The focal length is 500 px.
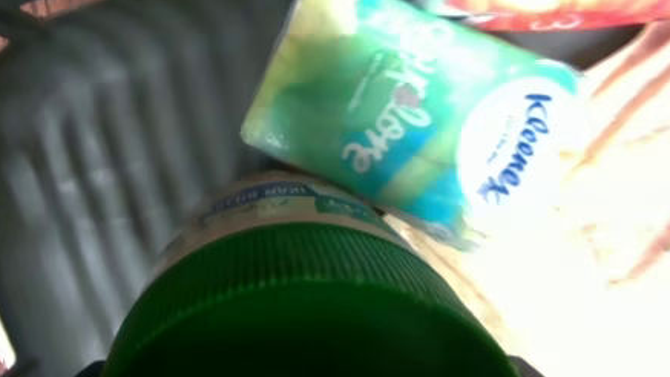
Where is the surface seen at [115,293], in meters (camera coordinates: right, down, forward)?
(-0.074, 0.035, 0.160)

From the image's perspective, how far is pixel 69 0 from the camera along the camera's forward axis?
0.119 metres

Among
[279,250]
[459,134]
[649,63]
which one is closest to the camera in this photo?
[279,250]

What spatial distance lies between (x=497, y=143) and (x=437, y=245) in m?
0.036

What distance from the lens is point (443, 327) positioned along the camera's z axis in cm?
6.9

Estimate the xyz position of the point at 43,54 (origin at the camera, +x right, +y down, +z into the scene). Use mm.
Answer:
(-83, -38, 136)

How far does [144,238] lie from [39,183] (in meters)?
0.037

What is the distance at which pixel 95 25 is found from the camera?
13.5 cm

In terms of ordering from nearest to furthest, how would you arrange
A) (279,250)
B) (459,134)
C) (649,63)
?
(279,250), (459,134), (649,63)

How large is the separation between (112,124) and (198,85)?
30mm

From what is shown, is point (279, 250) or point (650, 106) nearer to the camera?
point (279, 250)

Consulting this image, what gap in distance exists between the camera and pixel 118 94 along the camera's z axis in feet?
0.486

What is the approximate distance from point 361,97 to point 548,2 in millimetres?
44

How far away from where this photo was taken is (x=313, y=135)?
12.5 cm

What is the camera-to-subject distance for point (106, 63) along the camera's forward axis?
0.144m

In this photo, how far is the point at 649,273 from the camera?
14.4 cm

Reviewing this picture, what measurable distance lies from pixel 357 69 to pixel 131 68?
7.1 cm

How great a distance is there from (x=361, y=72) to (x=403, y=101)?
0.013 m

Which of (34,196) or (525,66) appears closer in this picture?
(525,66)

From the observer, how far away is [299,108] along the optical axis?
0.126 metres

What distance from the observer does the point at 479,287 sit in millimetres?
146

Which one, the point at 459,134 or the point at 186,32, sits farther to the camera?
the point at 186,32

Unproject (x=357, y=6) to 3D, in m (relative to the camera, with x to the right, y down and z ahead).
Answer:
(0.005, -0.043, 0.122)
